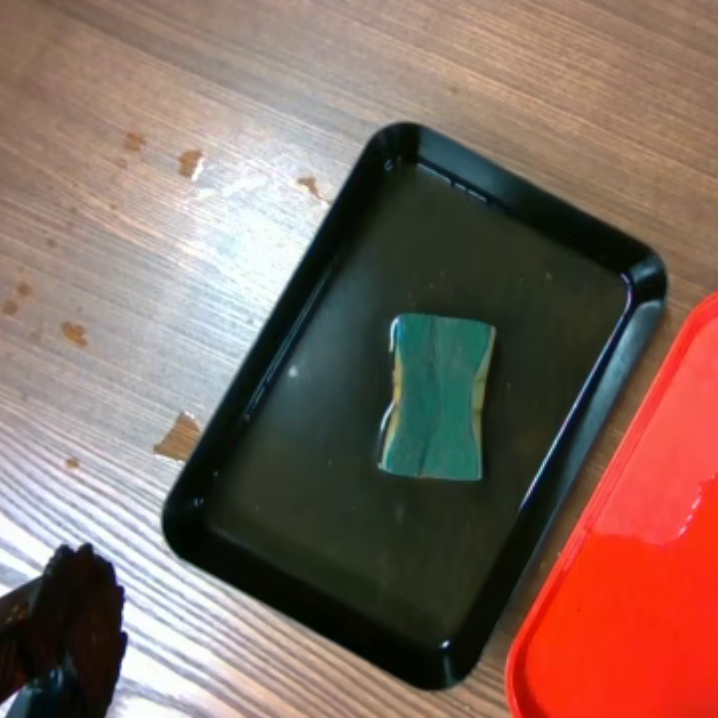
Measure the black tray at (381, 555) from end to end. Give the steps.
Physical span ≈ 28.3 cm
Endpoints: (300, 619), (536, 190)
Span in pixels = √((536 - 300)² + (619 - 190)²) = 490 px
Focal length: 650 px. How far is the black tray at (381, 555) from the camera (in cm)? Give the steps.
Distance from the camera = focal length × physical span / span in pixels = 650 × 28.3 / 490 = 37.5 cm
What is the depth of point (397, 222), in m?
0.395
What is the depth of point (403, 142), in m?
0.389
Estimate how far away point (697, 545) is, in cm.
38.4
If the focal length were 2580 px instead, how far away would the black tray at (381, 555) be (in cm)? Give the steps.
Distance from the camera = focal length × physical span / span in pixels = 2580 × 28.3 / 490 = 149.0 cm
